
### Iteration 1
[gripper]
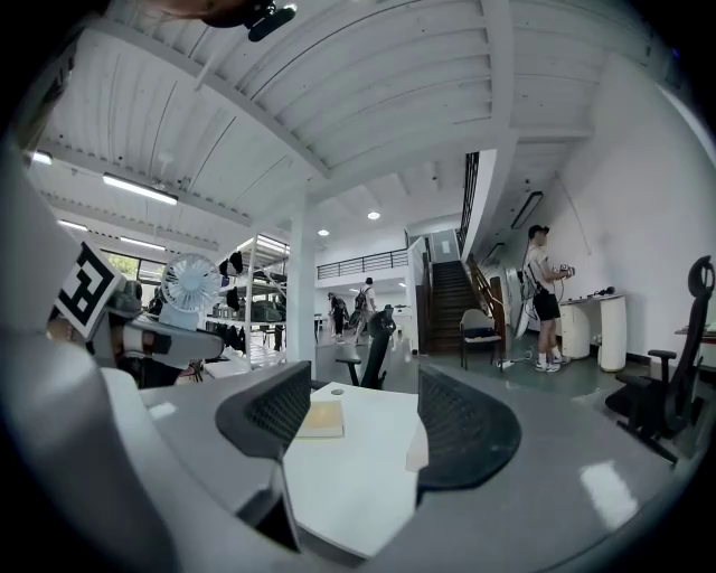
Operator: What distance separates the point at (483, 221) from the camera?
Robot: Looks like 2.70 m.
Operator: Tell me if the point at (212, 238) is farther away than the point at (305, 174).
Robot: yes
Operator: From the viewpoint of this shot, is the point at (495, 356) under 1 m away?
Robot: no

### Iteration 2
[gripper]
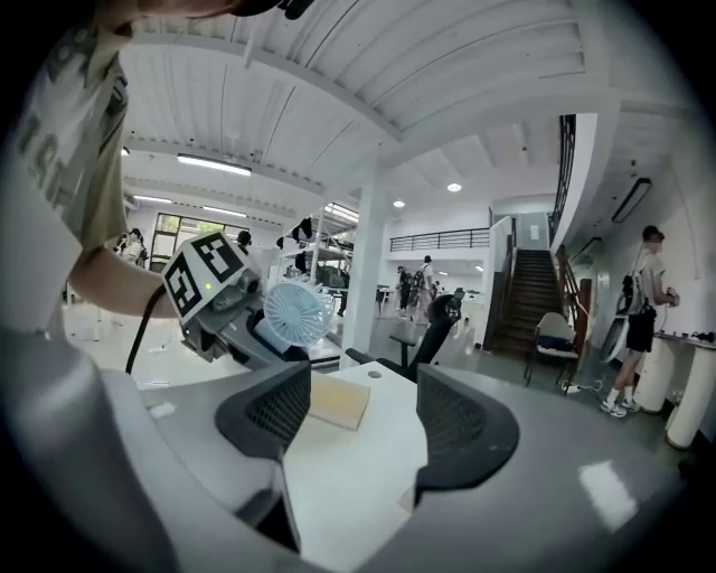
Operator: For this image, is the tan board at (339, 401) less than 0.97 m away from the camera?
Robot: yes
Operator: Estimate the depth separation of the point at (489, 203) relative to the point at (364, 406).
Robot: It's 4.65 m farther away.
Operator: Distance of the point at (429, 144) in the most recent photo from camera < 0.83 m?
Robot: no
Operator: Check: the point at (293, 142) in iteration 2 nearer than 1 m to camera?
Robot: no
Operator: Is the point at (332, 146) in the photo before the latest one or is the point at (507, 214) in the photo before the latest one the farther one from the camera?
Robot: I think the point at (507, 214) in the photo before the latest one.
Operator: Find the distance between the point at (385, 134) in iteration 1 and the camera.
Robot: Estimated at 1.45 m.
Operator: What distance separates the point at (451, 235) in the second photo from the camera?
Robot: The camera is 5.98 m from the point at (451, 235) in the second photo.
